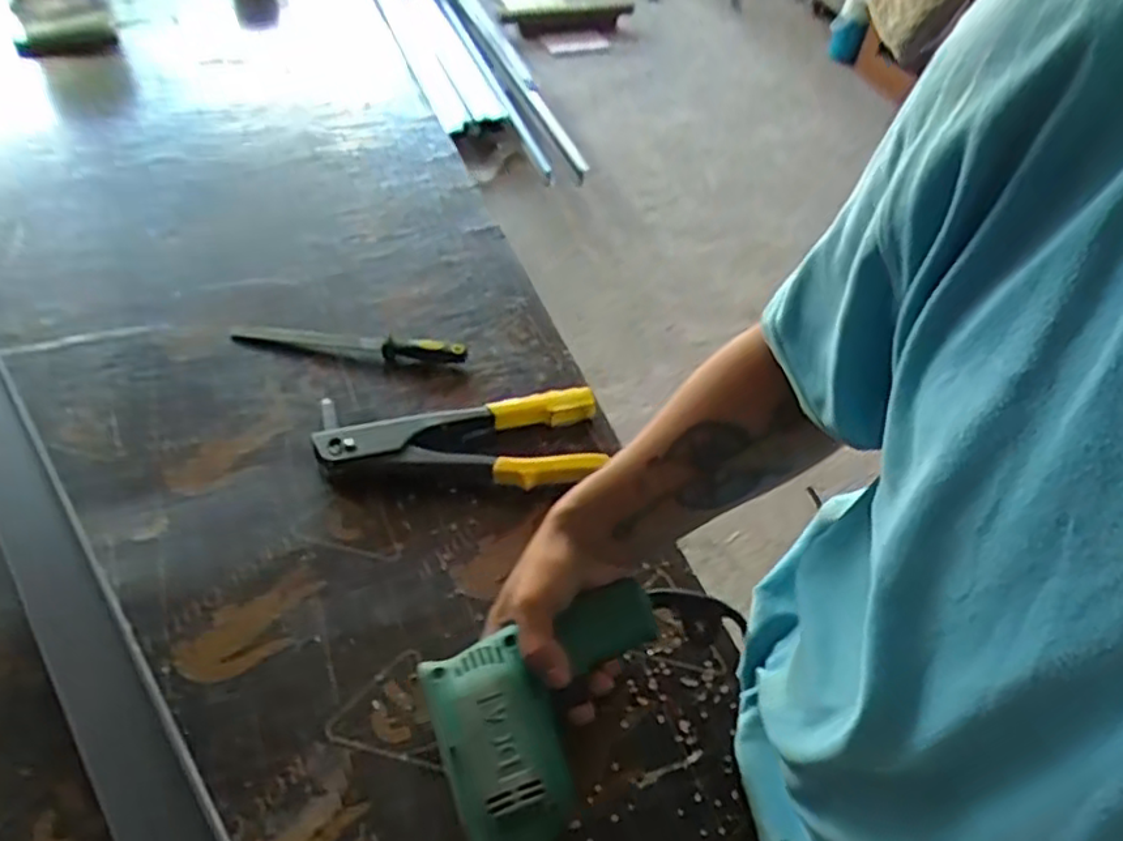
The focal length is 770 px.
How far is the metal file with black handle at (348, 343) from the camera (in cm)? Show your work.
Edges: (231, 337), (467, 355)
Physical size ~ 22.6 cm
Size in the image = sqrt((467 - 231)**2 + (355 - 337)**2) = 237 px
Depth = focal length * physical size / size in the image = 770 * 22.6 / 237 = 73.4 cm
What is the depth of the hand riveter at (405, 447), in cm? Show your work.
Edges: (322, 468), (608, 455)
Physical size ~ 24.5 cm
Size in the image = sqrt((608 - 322)**2 + (468 - 455)**2) = 286 px
Depth = focal length * physical size / size in the image = 770 * 24.5 / 286 = 66.0 cm
